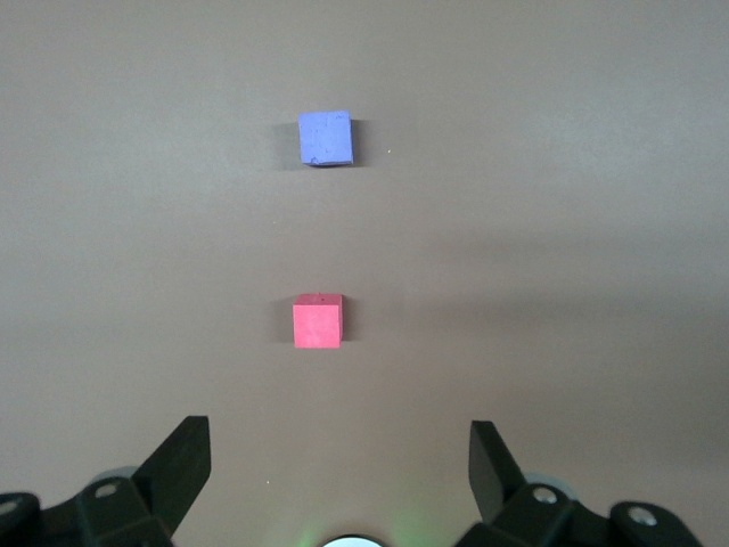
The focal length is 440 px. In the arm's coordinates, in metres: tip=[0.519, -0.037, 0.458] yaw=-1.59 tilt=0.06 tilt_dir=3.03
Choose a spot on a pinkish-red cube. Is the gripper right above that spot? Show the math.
Pinkish-red cube: pixel (317, 320)
Where the gripper would land: (362, 273)
Gap right in the picture: about -0.060 m
Gap up in the picture: about -0.054 m
Picture right, in the arm's axes = (cos(yaw), sin(yaw)) = (cos(-1.59), sin(-1.59)) = (-0.019, -1.000)
Picture up, in the arm's axes = (-sin(yaw), cos(yaw)) = (1.000, -0.019)
Move = gap right * picture right + gap up * picture up = -0.060 * (-0.019, -1.000) + (-0.054) * (1.000, -0.019) = (-0.053, 0.061) m
New position = tip + move = (0.519, -0.037) + (-0.053, 0.061) = (0.466, 0.024) m
Distance to move = sqrt((-0.053)^2 + 0.061^2) = 0.081 m
Lined up (within 0.02 m)? 0.081 >= 0.02, so no
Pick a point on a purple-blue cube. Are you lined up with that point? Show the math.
Purple-blue cube: pixel (326, 138)
Where the gripper would land: (362, 273)
Gap right in the picture: about -0.039 m
Gap up in the picture: about 0.174 m
Picture right, in the arm's axes = (cos(yaw), sin(yaw)) = (cos(-1.59), sin(-1.59)) = (-0.019, -1.000)
Picture up, in the arm's axes = (-sin(yaw), cos(yaw)) = (1.000, -0.019)
Move = gap right * picture right + gap up * picture up = -0.039 * (-0.019, -1.000) + 0.174 * (1.000, -0.019) = (0.175, 0.036) m
New position = tip + move = (0.519, -0.037) + (0.175, 0.036) = (0.694, -0.001) m
Distance to move = sqrt(0.175^2 + 0.036^2) = 0.179 m
Lined up (within 0.02 m)? 0.179 >= 0.02, so no
